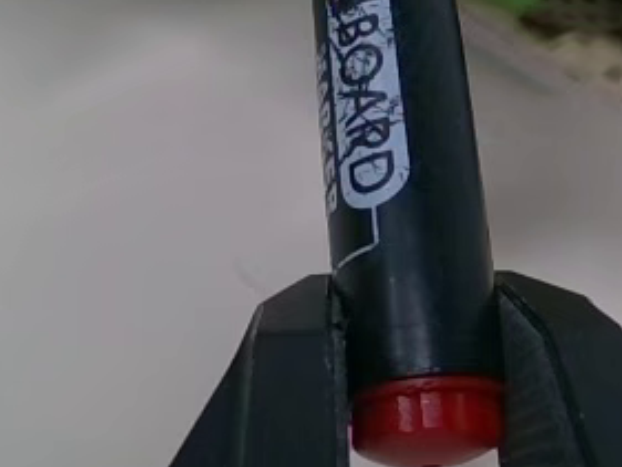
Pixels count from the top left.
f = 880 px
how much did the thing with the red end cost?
can't tell from the photo
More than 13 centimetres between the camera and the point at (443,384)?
No.
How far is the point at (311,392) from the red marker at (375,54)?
4.6 centimetres.
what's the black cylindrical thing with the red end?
a board marker
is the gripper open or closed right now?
It's closed around an object, with the jaws held apart by it.
